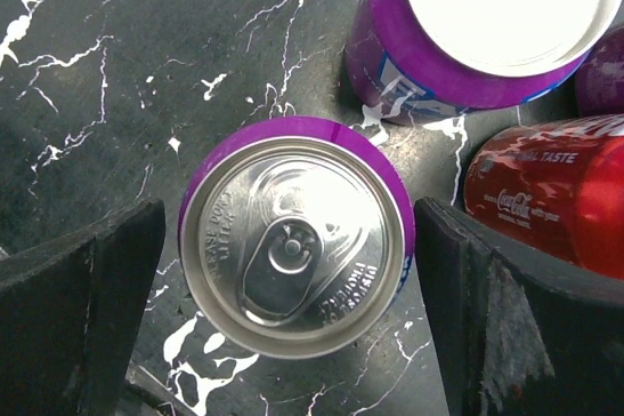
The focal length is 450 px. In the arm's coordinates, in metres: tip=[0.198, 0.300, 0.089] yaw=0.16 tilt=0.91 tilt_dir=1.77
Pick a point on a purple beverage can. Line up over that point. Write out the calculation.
Purple beverage can: pixel (296, 220)
Where the gripper would land: (289, 205)
Gap right in the image ≈ 0.004 m
Gap up in the image ≈ -0.001 m
Image right, in the arm's axes = (cos(yaw), sin(yaw)) = (cos(0.16), sin(0.16)) = (0.987, 0.159)
Image up, in the arm's axes = (-sin(yaw), cos(yaw)) = (-0.159, 0.987)
Move = gap right * image right + gap up * image up = 0.004 * (0.987, 0.159) + (-0.001) * (-0.159, 0.987) = (0.004, 0.000) m
Target = tip + move = (0.198, 0.300) + (0.004, 0.000) = (0.202, 0.300) m
Length of the move = sqrt(0.004^2 + 0.000^2) = 0.004 m
Lined up before moving (within 0.02 m)? 0.004 < 0.02, so yes
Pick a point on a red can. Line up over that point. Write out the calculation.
Red can: pixel (582, 190)
Where the gripper would land: (289, 205)
Gap right in the image ≈ 0.083 m
Gap up in the image ≈ 0.006 m
Image right, in the arm's axes = (cos(yaw), sin(yaw)) = (cos(0.16), sin(0.16)) = (0.987, 0.159)
Image up, in the arm's axes = (-sin(yaw), cos(yaw)) = (-0.159, 0.987)
Move = gap right * image right + gap up * image up = 0.083 * (0.987, 0.159) + 0.006 * (-0.159, 0.987) = (0.081, 0.019) m
Target = tip + move = (0.198, 0.300) + (0.081, 0.019) = (0.279, 0.319) m
Length of the move = sqrt(0.081^2 + 0.019^2) = 0.083 m
Lined up before moving (within 0.02 m)? 0.083 >= 0.02, so no
